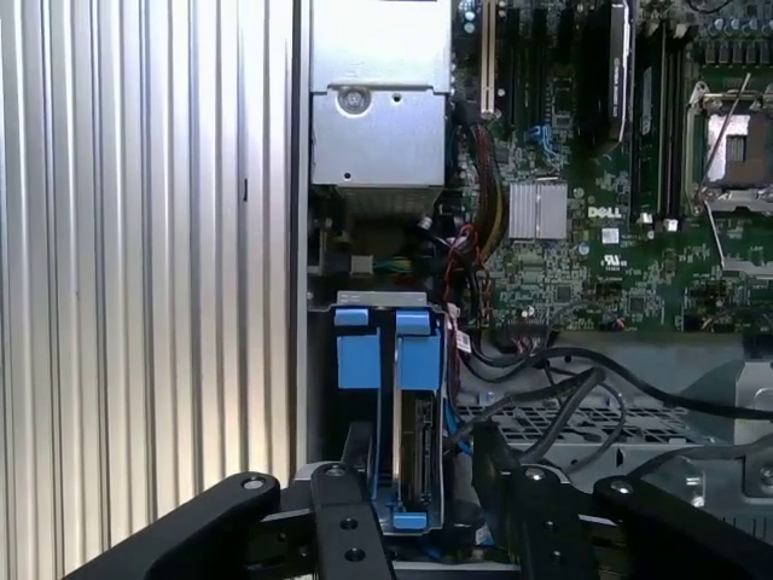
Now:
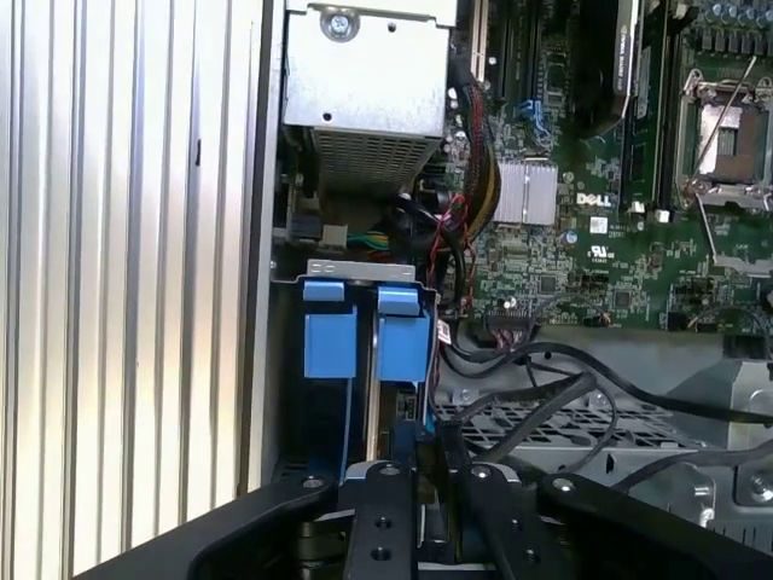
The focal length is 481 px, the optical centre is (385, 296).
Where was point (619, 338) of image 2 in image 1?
[635, 341]
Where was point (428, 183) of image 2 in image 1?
[446, 207]
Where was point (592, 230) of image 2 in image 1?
[604, 240]
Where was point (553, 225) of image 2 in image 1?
[566, 238]
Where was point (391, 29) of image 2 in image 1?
[397, 99]
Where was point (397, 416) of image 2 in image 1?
[417, 419]
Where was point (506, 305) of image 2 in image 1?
[524, 314]
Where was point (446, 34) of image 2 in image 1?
[442, 99]
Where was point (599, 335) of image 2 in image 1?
[616, 338]
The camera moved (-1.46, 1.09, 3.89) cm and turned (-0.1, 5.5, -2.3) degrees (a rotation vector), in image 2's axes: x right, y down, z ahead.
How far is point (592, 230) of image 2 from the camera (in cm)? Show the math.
Same point in image 1: (604, 240)
Lens distortion: small
With the camera's turn undone = (604, 240) rotated by (0.1, -5.5, 2.3) degrees = (552, 249)
Parallax in x = 552 − 592 = -40 px
Pixels from centre = 552 − 385 = 167 px
Depth = (focal length × move right − pixels from centre × move ahead) / parallax = (481 × (-1.46) − 167 × 3.89) / (-40) = (-702.26 − 649.63) / (-40) = -1351.89 / (-40) = 33.8 cm
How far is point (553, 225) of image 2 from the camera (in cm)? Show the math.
Same point in image 1: (566, 238)
Lens distortion: small
With the camera's turn undone = (566, 238) rotated by (0.1, -5.5, 2.3) degrees = (517, 245)
Parallax in x = 517 − 553 = -36 px
Pixels from centre = 517 − 385 = 132 px
Depth = (focal length × move right − pixels from centre × move ahead) / parallax = (481 × (-1.46) − 132 × 3.89) / (-36) = (-702.26 − 513.48) / (-36) = -1215.74 / (-36) = 33.8 cm
